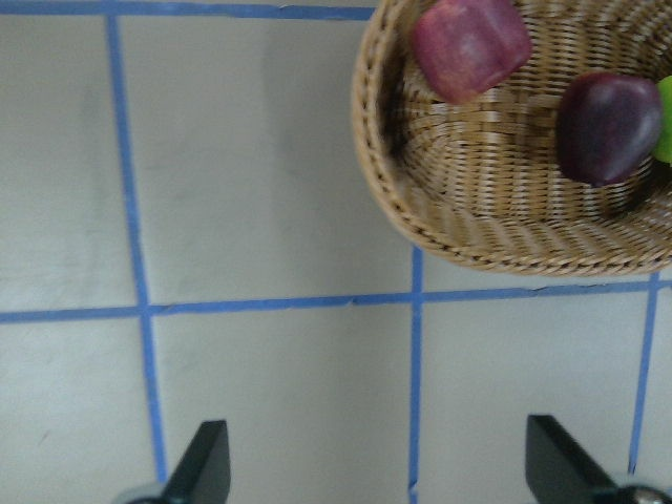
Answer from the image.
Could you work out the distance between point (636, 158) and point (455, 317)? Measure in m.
The distance separating point (636, 158) and point (455, 317) is roughly 0.193 m.

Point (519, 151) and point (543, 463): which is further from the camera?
Of point (519, 151) and point (543, 463), the more remote from the camera is point (519, 151).

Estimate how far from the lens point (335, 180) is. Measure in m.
The depth of point (335, 180) is 0.406 m.

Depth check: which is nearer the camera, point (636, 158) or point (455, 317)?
Between point (455, 317) and point (636, 158), the nearer to the camera turns out to be point (636, 158).

